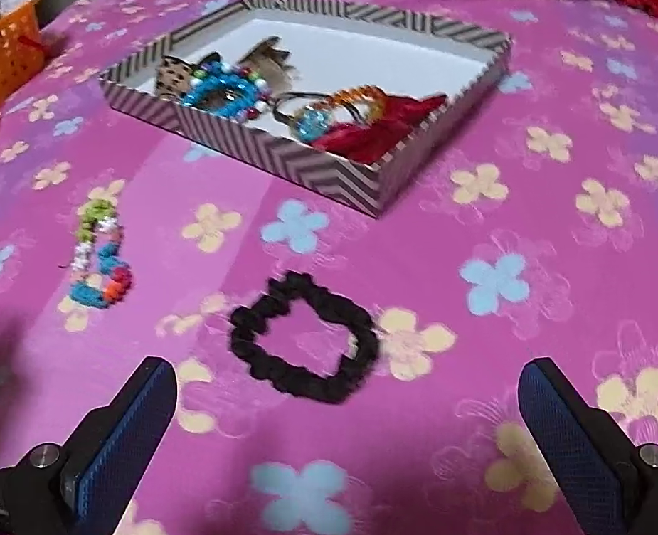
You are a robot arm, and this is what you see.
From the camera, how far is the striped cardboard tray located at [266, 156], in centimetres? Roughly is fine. 27 centimetres.
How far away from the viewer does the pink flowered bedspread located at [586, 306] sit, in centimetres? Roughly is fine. 19 centimetres.
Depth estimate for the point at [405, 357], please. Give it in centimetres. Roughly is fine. 19 centimetres.
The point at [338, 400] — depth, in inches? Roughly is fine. 7 inches.
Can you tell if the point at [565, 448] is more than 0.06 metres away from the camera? Yes.
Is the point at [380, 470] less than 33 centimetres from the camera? Yes.
